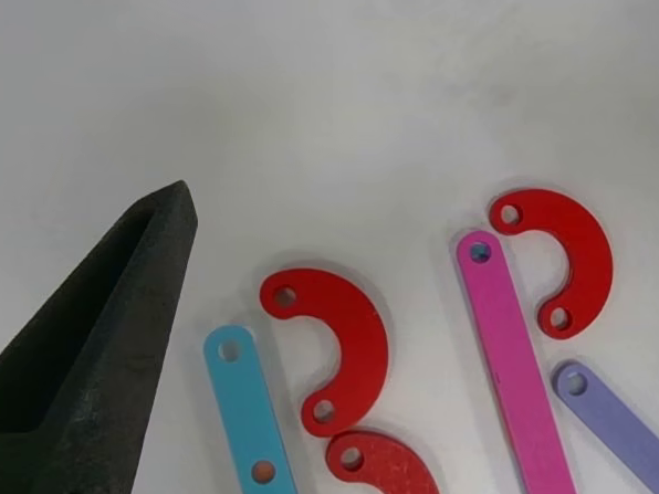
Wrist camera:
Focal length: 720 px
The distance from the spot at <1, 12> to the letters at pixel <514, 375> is 27 centimeters.
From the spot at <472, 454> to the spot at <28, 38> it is 27 centimeters.
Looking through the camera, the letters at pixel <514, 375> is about 30 centimeters away.
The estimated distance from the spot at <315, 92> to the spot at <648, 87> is 16 centimeters.
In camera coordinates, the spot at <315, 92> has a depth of 32 centimeters.
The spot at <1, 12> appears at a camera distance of 33 centimeters.
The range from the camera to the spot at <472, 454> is 30 centimeters.
